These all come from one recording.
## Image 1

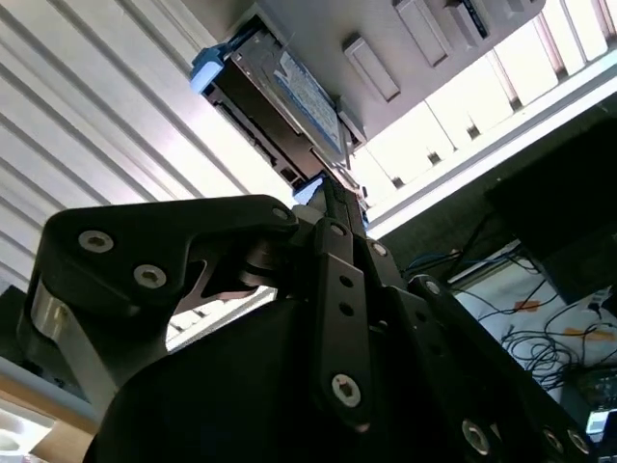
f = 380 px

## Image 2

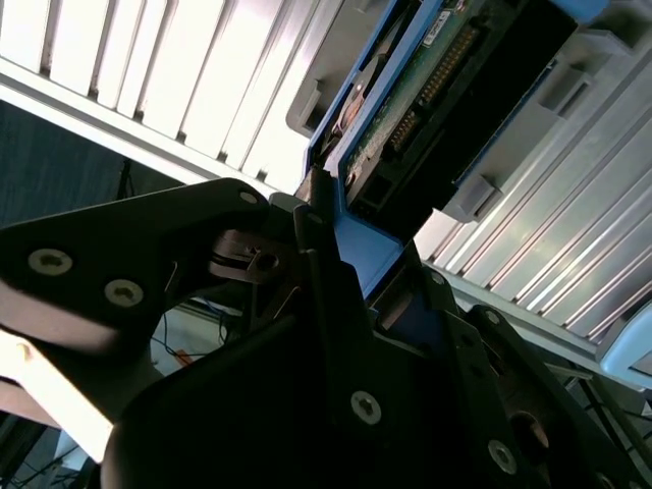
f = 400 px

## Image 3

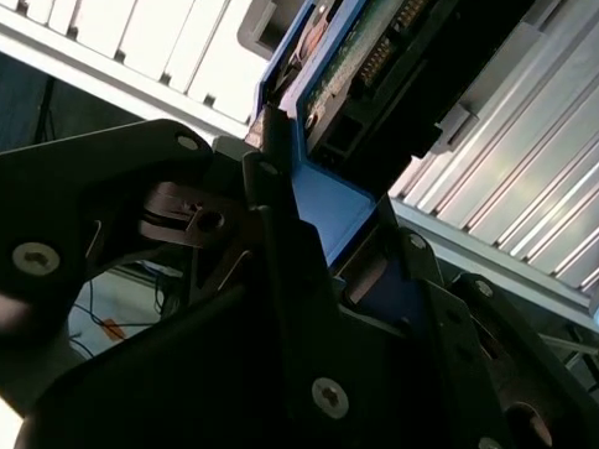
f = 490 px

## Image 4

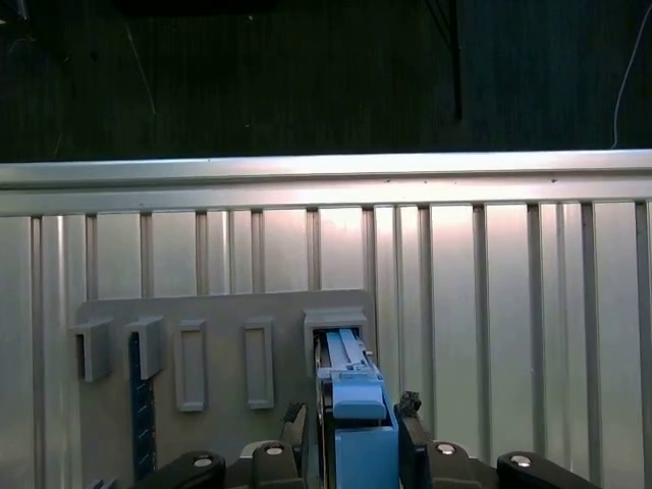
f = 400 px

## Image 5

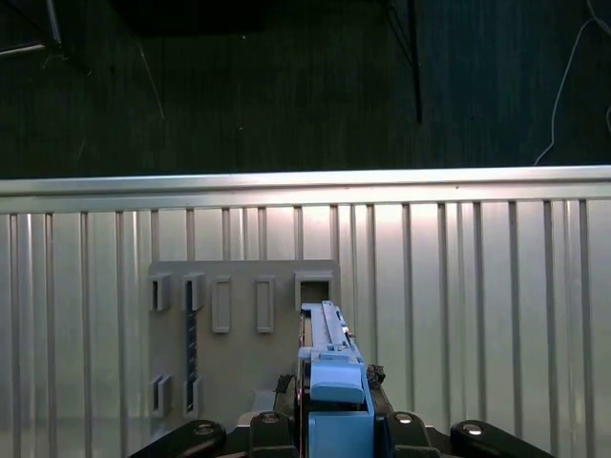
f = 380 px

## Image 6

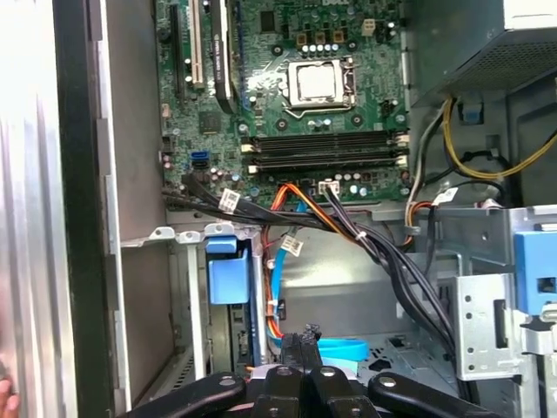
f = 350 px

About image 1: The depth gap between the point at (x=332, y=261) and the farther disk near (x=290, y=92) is 10.8 centimetres.
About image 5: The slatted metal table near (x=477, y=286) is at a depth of 41.5 centimetres.
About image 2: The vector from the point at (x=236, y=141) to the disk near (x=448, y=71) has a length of 28.7 centimetres.
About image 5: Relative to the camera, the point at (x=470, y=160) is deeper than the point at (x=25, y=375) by 81.9 centimetres.
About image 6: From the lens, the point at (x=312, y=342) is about 15.8 centimetres away.
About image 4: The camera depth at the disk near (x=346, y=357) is 18.6 centimetres.
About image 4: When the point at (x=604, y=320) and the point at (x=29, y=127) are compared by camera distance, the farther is the point at (x=29, y=127).
